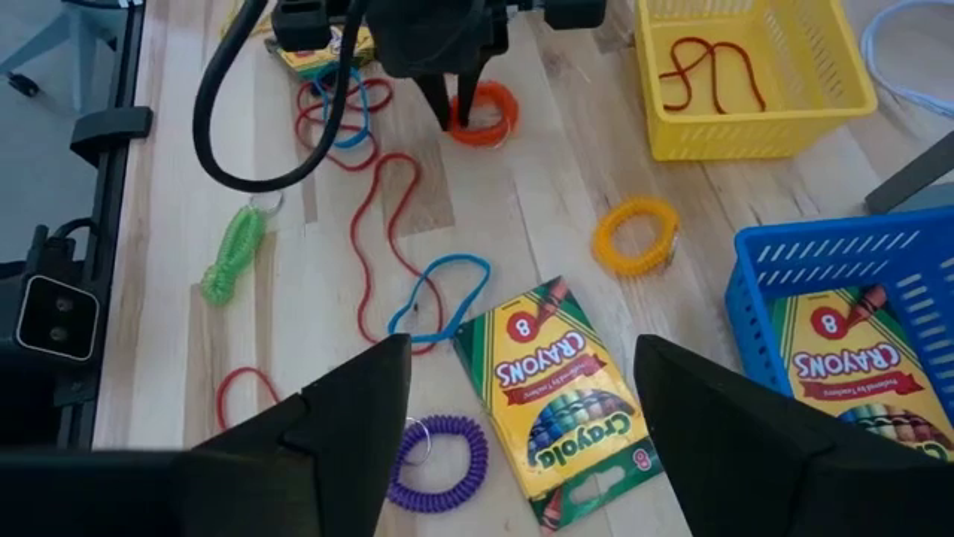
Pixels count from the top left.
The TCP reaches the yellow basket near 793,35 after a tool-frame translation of 0.20 meters to the right, 0.09 meters up and 0.26 meters forward.
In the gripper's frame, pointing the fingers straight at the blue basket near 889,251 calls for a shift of 0.20 meters to the right and 0.02 meters down.
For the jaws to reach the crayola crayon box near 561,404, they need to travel 0.03 meters to the right, 0.10 meters down and 0.12 meters forward.
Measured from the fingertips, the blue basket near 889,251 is 0.24 meters away.
